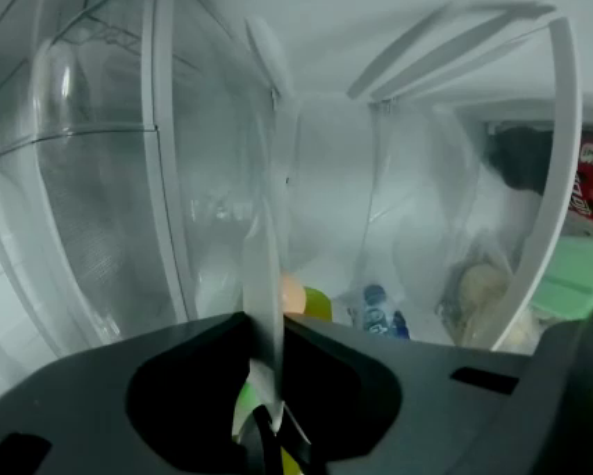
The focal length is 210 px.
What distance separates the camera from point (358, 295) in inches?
16.84

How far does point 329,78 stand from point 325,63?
0.049 metres

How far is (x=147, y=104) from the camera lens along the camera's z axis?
0.049m

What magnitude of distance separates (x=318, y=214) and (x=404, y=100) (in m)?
0.231

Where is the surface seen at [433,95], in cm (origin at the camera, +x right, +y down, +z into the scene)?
(19.1, -18.1, 22.2)

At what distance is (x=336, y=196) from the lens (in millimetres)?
346

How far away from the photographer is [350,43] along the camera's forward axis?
0.111 m

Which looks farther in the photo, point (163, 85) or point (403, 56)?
point (403, 56)

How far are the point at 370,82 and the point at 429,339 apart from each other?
42.9cm

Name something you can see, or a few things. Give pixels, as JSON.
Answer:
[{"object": "egg", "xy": [296, 302]}]

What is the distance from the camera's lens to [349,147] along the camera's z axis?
0.309 meters

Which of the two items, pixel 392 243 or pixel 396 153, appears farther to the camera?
pixel 392 243

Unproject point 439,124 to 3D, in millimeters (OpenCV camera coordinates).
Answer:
(238, -173, 283)

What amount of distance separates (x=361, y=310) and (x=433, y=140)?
318 mm

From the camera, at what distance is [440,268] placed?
398 millimetres

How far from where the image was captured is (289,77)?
18.7cm

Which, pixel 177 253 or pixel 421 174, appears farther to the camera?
pixel 421 174

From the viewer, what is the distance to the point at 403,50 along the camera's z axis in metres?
0.111
